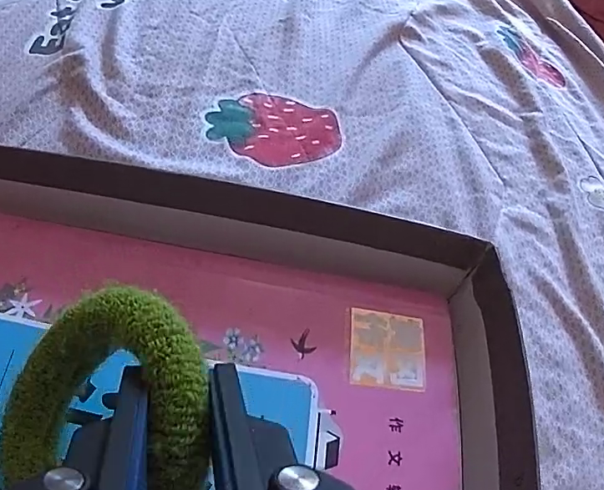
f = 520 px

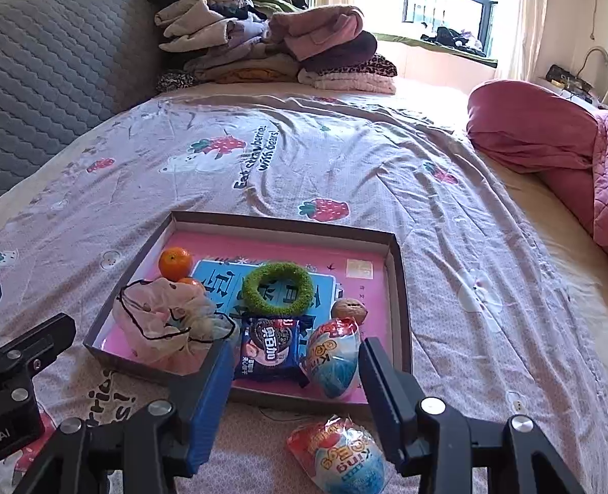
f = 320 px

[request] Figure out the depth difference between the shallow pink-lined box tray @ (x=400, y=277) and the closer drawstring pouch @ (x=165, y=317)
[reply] Around 82 mm
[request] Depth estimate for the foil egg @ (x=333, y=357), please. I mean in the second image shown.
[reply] Around 210 mm
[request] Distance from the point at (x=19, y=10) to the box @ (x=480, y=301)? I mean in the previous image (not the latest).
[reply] Around 316 mm
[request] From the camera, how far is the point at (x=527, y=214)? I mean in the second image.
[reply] Around 497 mm
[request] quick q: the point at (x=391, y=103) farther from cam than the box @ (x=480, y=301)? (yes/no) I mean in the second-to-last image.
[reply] Yes
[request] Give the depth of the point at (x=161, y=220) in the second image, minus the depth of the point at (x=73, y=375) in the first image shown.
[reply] 304 mm
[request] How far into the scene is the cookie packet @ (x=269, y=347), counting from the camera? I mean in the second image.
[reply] Around 241 mm
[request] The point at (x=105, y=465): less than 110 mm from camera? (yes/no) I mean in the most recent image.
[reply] Yes
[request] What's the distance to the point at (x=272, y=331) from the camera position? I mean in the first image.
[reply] Around 190 mm
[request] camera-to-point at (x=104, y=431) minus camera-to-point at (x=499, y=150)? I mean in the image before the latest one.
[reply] Around -224 mm
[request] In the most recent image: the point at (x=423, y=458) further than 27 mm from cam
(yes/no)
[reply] Yes
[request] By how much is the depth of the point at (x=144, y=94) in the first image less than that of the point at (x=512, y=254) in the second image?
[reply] 140 mm
